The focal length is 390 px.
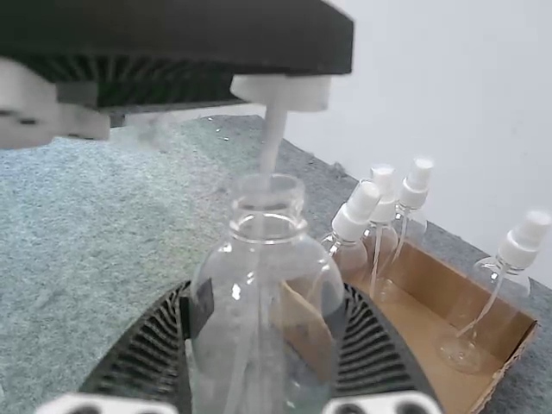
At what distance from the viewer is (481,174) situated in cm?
53.5

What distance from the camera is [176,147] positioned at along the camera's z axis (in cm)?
67.6

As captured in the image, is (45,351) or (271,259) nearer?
(271,259)

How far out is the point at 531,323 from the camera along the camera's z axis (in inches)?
14.12

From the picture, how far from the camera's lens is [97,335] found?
0.333m

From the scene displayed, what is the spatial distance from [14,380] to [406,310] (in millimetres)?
369

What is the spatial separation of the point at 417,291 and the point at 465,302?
66 mm

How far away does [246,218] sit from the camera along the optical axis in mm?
102

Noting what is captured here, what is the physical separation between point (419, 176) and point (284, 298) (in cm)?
28.7

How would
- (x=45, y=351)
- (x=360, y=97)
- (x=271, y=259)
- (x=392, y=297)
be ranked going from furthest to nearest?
(x=360, y=97)
(x=392, y=297)
(x=45, y=351)
(x=271, y=259)

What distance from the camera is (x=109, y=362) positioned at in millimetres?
86

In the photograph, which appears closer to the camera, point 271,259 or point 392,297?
point 271,259

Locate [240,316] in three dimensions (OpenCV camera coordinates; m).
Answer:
(-0.012, 0.029, 0.102)

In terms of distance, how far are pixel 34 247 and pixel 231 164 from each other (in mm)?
326

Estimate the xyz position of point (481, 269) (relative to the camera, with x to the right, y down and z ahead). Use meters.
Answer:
(0.176, 0.055, 0.347)

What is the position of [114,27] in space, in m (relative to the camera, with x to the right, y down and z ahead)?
(-0.028, -0.030, 0.065)

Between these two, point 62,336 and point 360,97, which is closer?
point 62,336

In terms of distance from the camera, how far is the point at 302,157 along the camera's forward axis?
77.8 centimetres

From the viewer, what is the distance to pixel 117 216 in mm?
471

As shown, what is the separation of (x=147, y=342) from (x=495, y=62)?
53.9cm

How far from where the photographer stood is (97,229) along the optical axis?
0.445 metres

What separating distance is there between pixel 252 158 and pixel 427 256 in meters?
0.383

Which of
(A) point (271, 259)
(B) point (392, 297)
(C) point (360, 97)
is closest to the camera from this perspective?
(A) point (271, 259)
